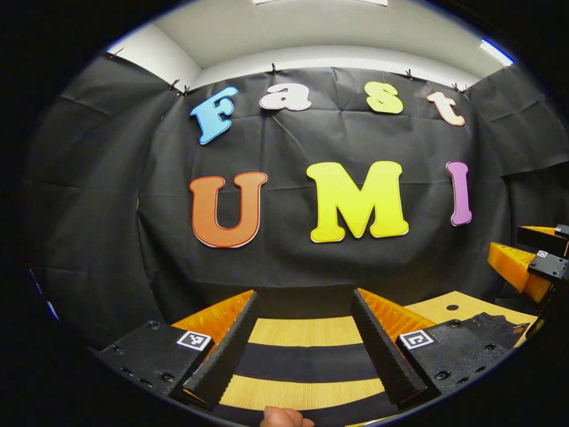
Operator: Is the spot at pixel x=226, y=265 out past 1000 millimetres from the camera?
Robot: No.
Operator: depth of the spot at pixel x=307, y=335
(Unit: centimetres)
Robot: 55.3 centimetres.
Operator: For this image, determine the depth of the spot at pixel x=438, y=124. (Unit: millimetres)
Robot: 574 millimetres from the camera.
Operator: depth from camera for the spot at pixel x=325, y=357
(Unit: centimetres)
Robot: It's 39.9 centimetres away.
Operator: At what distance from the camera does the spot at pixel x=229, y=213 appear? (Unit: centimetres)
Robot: The camera is 67.7 centimetres from the spot at pixel x=229, y=213.
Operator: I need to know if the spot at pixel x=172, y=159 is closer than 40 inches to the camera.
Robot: Yes.
